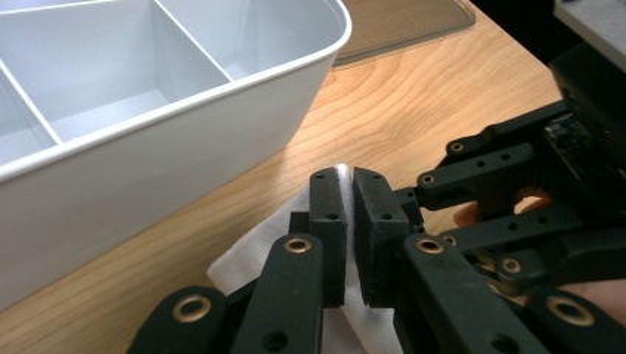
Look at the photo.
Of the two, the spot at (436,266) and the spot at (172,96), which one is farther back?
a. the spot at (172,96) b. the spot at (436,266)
a. the spot at (172,96)
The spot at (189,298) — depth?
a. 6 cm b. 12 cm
a. 6 cm
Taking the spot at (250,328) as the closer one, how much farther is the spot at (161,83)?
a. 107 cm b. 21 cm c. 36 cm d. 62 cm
b. 21 cm
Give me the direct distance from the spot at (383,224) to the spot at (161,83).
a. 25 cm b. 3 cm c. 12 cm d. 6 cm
a. 25 cm
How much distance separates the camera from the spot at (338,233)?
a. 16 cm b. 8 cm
b. 8 cm
